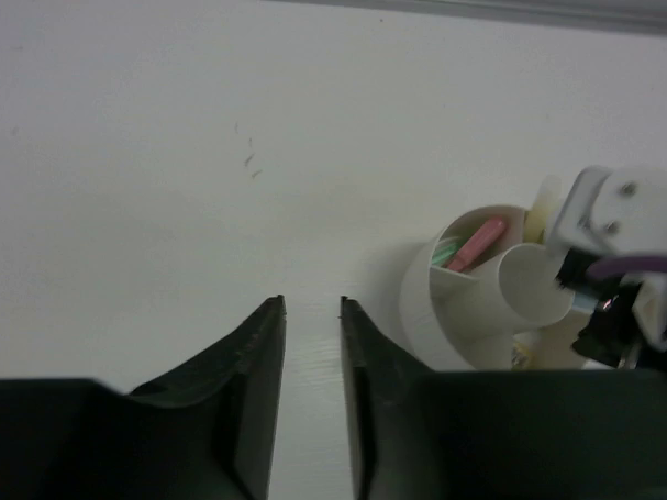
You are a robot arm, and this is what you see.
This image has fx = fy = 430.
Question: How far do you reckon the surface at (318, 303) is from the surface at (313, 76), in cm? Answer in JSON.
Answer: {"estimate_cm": 25.9}

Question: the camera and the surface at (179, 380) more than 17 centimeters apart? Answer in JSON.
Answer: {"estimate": false}

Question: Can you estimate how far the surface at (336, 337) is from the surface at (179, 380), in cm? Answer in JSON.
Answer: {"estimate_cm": 31.9}

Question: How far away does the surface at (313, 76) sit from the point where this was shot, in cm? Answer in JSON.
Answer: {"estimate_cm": 48.3}

